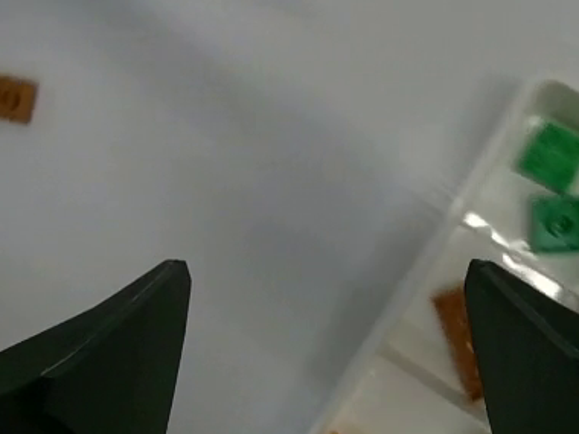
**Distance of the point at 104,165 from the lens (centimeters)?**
Around 42.0 cm

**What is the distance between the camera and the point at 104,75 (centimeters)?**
Around 42.2 cm

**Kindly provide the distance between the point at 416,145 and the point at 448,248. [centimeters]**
Around 6.6 cm

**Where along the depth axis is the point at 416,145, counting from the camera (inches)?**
Around 14.4 in

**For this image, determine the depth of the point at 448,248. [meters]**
Around 0.358 m

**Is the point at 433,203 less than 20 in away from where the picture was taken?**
Yes

